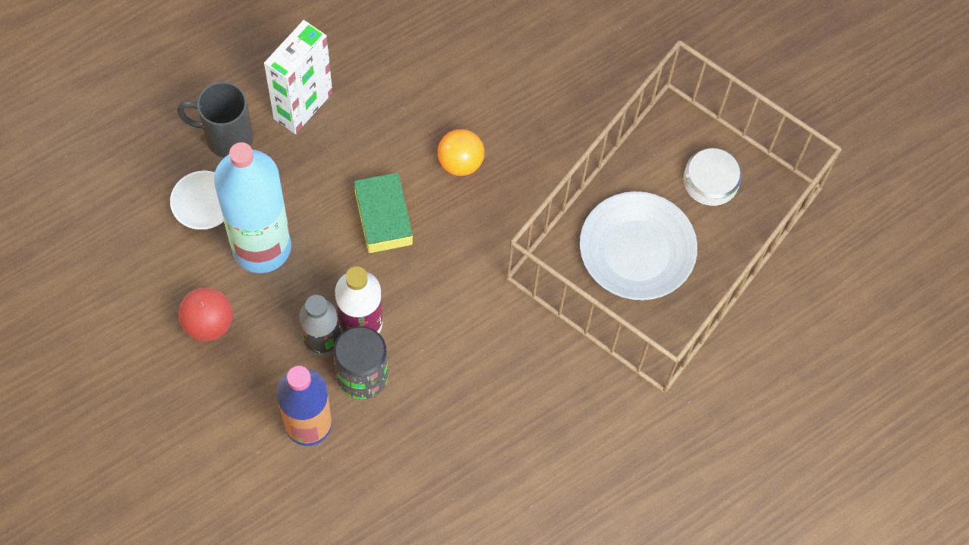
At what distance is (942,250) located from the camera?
2.594 metres

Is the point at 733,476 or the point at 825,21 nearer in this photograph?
the point at 733,476

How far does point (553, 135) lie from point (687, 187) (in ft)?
0.726

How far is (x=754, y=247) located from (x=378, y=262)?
0.563 m

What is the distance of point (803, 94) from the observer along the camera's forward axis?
105.80 inches

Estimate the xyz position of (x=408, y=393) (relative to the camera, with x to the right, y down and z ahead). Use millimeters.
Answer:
(-109, 175, 2481)

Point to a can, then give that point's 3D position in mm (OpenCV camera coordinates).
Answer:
(712, 176), at (342, -144, 2590)

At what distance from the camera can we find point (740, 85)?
2534 mm

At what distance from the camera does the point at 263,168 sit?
2314 mm

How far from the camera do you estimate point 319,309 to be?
7.798ft

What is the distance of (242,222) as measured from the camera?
237.8 cm

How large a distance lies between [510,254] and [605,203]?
0.658ft

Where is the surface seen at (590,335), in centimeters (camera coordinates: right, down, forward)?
(15.4, 9.2, 251.5)

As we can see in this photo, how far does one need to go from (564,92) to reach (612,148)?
4.83 inches

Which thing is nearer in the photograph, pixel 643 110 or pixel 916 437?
pixel 916 437

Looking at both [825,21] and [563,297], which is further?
[825,21]

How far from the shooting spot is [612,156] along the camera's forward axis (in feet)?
8.648

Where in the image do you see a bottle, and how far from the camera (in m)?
(253, 209), 2.337 m

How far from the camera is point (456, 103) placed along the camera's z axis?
2.662 meters
